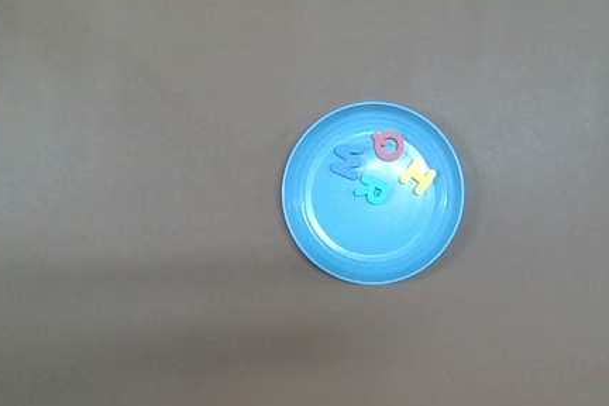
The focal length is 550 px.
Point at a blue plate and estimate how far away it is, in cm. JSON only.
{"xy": [374, 174], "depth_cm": 60.8}
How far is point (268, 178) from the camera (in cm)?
62.2
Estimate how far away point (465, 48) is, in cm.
59.2
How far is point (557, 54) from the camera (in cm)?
58.5
